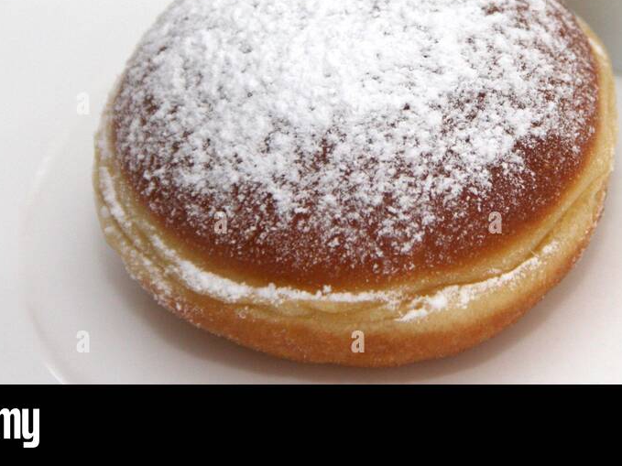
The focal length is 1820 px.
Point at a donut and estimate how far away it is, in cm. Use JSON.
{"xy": [357, 150], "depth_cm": 25.7}
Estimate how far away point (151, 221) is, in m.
0.262
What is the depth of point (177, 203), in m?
0.259
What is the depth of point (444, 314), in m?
0.254
